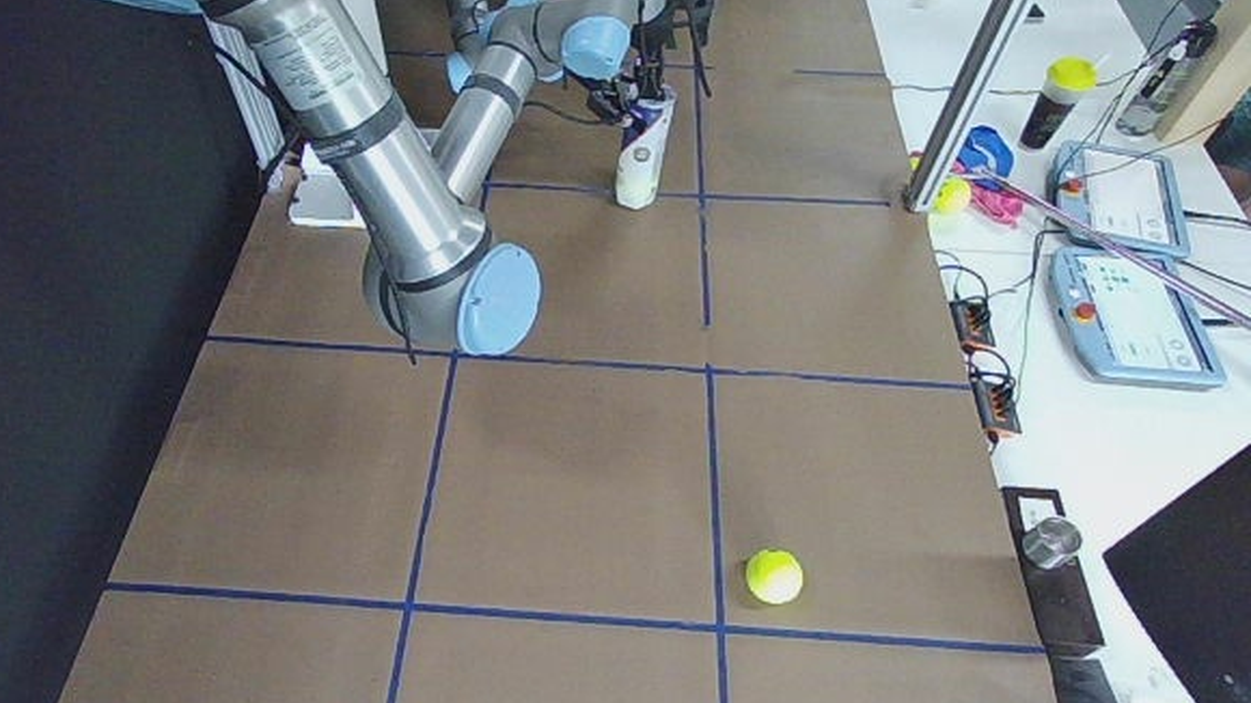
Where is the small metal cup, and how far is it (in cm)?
(1053, 542), 108.5 cm
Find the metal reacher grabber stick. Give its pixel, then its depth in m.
(1053, 212), 1.559 m
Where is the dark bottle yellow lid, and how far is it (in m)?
(1068, 78), 1.564 m
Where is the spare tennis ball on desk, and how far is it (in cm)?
(954, 197), 155.1 cm
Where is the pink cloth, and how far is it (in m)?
(1004, 205), 1.574 m
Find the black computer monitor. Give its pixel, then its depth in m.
(1191, 561), 0.874 m
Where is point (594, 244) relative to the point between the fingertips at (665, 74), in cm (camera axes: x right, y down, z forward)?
-10.4, 23.6, 15.9
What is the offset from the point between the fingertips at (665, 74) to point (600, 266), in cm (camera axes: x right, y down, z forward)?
-9.4, 27.9, 12.7
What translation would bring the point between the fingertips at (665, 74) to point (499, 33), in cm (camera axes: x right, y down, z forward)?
-24.2, 2.9, -21.0
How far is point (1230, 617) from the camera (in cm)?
84.1
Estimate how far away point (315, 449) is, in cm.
115.7
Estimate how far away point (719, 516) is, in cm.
109.5
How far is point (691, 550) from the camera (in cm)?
106.6
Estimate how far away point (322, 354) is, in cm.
125.6
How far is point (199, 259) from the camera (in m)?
1.436
